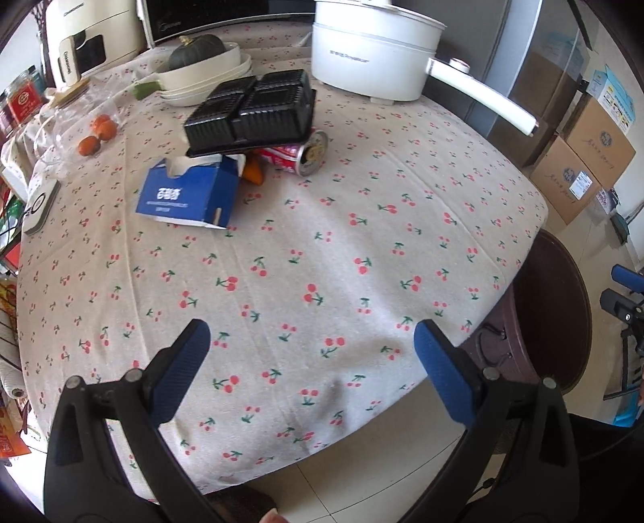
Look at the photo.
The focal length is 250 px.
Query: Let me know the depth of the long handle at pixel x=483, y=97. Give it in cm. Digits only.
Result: 26.4
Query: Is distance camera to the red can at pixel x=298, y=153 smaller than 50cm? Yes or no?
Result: yes
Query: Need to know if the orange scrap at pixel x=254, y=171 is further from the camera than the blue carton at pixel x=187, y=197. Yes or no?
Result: yes
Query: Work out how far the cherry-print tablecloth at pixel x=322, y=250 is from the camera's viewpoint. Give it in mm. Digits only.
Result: 199
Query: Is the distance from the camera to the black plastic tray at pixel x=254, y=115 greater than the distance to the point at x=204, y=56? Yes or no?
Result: no
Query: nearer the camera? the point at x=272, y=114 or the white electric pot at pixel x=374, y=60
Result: point at x=272, y=114
